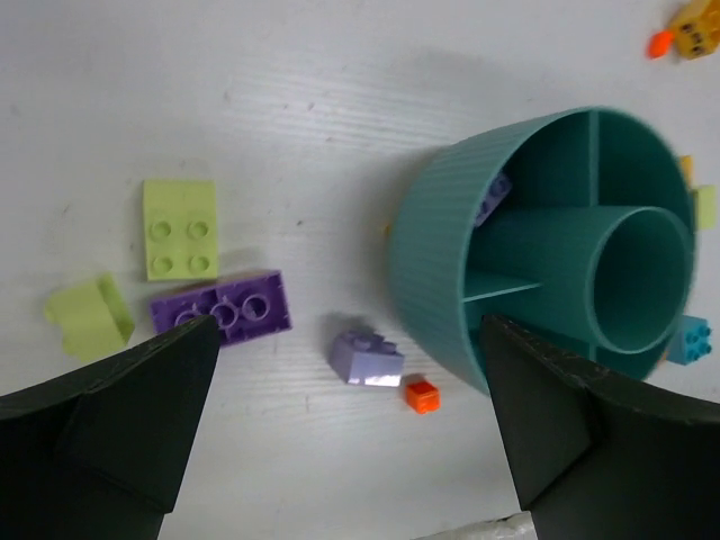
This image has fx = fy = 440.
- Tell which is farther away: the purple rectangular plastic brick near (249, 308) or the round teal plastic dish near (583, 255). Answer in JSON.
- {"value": "purple rectangular plastic brick"}
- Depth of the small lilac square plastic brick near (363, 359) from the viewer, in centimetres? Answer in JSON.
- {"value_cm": 23.5}
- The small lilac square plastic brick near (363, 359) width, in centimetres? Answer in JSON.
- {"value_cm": 4.2}
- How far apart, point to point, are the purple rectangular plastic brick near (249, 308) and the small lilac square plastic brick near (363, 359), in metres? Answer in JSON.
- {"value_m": 0.066}
